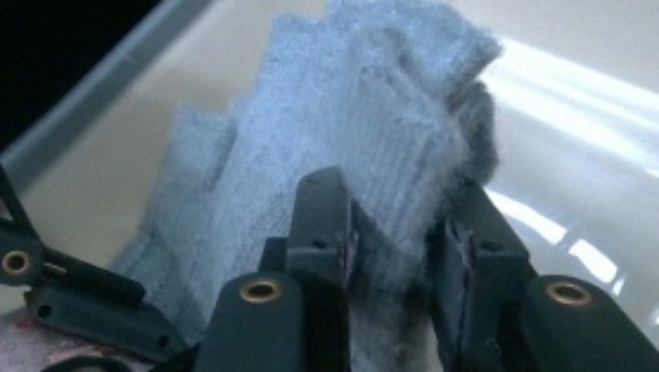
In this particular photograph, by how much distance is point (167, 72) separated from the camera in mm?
195

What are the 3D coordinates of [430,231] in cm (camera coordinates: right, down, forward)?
(1.8, 0.8, 9.3)

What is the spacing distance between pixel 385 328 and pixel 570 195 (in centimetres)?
12.2

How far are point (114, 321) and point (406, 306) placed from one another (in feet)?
0.18

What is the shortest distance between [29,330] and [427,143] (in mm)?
80

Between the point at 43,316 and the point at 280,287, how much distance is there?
52 millimetres

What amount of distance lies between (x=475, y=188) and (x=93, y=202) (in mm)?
155

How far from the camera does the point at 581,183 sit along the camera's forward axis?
0.625ft

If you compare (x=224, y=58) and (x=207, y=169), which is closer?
(x=207, y=169)

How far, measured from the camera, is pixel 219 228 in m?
0.16

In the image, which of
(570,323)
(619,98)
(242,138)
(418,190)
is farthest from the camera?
(619,98)

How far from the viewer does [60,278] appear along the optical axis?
103 mm

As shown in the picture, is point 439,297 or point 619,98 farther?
point 619,98

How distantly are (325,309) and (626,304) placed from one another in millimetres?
135

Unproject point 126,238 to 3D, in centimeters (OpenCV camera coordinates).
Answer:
(-8.4, 2.2, 21.4)

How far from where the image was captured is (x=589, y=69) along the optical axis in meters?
0.21

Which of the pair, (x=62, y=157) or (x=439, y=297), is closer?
(x=439, y=297)

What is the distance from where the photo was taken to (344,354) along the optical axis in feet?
0.27

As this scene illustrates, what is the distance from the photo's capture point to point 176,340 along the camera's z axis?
0.11 meters

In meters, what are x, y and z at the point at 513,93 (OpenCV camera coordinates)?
(0.078, -0.039, 0.219)

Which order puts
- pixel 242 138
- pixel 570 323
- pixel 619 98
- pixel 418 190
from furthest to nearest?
pixel 619 98
pixel 242 138
pixel 418 190
pixel 570 323

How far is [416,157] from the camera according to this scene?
0.09 metres

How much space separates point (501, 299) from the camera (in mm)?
76
